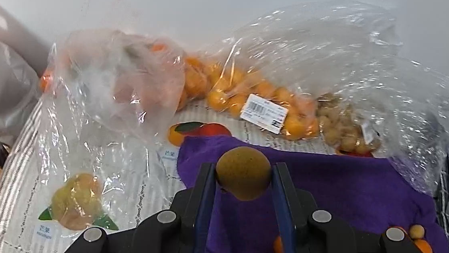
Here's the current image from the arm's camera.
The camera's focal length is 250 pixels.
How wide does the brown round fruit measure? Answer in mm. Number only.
27
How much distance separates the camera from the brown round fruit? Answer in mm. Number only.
112
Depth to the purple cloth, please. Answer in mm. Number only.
301
